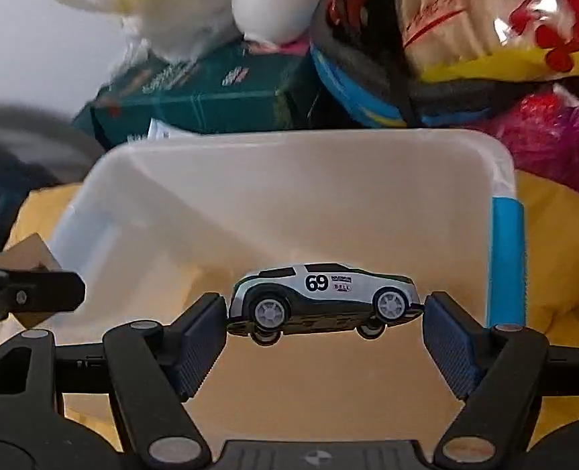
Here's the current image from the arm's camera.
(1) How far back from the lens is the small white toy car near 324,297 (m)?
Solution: 0.135 meters.
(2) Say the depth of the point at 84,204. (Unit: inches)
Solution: 12.4 inches.
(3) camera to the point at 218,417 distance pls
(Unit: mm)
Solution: 330 millimeters.
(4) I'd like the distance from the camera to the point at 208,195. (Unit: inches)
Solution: 13.6 inches.
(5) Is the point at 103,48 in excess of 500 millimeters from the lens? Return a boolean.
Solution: True
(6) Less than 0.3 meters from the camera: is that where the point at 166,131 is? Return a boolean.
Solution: False
